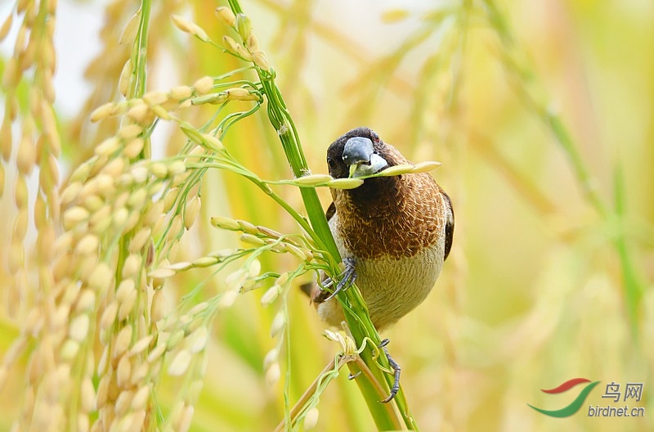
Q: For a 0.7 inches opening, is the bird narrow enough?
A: nope
